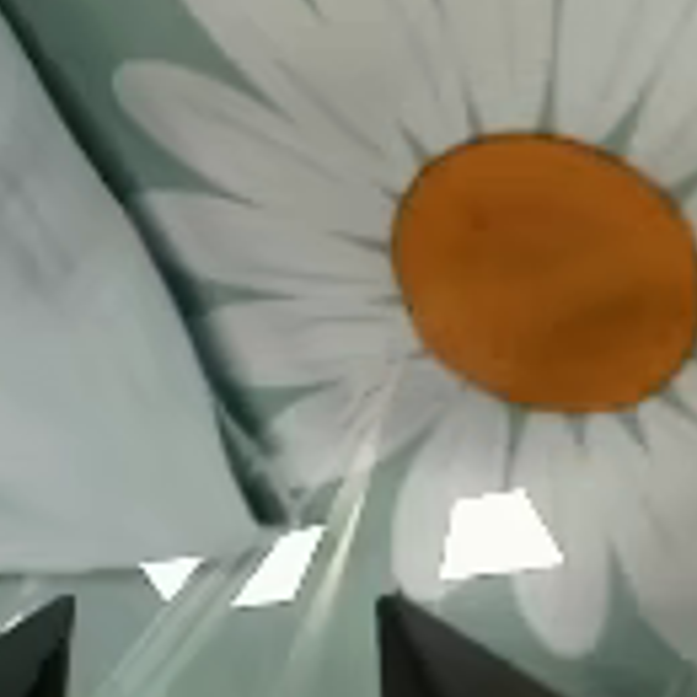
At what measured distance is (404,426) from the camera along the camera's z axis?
0.17 meters

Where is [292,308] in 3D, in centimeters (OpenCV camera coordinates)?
(-0.8, -0.6, 17.0)

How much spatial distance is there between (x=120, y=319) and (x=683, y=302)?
0.08 meters

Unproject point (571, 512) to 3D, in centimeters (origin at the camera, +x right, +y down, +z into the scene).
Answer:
(2.9, 2.2, 16.7)

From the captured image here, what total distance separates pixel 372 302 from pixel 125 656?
109 millimetres

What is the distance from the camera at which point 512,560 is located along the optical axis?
0.18 meters

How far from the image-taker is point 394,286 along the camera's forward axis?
16.1 centimetres

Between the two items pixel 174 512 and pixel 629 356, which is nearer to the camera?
pixel 629 356

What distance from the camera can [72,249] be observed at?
183mm

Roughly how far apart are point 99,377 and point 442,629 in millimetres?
67

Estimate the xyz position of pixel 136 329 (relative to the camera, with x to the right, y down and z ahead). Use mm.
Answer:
(-32, -3, 186)

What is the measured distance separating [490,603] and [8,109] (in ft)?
0.33

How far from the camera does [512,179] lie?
14.5 cm

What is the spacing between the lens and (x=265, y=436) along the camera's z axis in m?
0.19

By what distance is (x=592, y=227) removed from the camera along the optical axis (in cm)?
14.4

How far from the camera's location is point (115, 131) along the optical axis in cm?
16.8

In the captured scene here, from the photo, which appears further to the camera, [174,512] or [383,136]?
[174,512]

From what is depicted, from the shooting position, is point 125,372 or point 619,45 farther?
point 125,372

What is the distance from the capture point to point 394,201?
6.06 inches

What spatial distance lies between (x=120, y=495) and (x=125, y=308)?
1.64 inches
